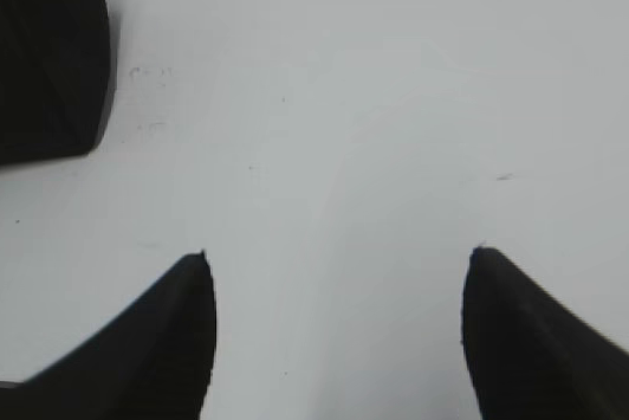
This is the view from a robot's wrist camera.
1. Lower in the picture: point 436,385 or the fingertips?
point 436,385
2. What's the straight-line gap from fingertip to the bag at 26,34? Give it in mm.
~295 millimetres
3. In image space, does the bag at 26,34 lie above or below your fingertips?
above
